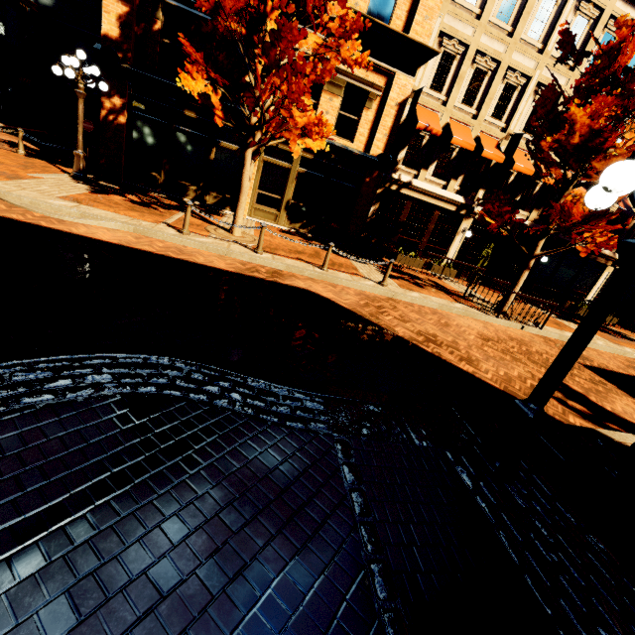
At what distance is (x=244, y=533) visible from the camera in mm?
2193

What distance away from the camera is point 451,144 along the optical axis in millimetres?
14414

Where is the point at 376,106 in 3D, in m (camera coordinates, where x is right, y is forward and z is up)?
(2.42, 13.04, 8.66)

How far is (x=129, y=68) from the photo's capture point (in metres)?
11.0

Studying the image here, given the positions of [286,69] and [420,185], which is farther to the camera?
[420,185]

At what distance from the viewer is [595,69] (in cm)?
801

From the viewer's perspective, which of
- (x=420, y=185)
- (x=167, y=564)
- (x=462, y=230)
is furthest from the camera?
(x=462, y=230)

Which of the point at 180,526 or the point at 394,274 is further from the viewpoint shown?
the point at 394,274

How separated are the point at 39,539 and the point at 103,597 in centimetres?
58

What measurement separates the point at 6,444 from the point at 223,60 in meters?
10.9

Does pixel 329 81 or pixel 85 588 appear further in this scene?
pixel 329 81

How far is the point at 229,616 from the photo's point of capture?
178 cm

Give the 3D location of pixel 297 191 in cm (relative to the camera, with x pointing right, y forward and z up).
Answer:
(-89, 1395, 552)

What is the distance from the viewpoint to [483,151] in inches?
541

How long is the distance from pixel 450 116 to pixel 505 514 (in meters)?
15.7

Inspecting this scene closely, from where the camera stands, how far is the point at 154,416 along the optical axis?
3.00 m

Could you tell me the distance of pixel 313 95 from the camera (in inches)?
498

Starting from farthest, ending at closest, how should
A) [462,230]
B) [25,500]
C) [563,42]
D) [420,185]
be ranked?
[462,230], [420,185], [563,42], [25,500]

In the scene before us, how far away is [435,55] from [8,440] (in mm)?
16136

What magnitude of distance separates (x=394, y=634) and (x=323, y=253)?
11069mm

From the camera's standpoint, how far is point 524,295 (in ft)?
34.5

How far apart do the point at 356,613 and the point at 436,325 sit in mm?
7240

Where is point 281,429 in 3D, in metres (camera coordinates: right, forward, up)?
(-0.36, 3.20, -1.12)
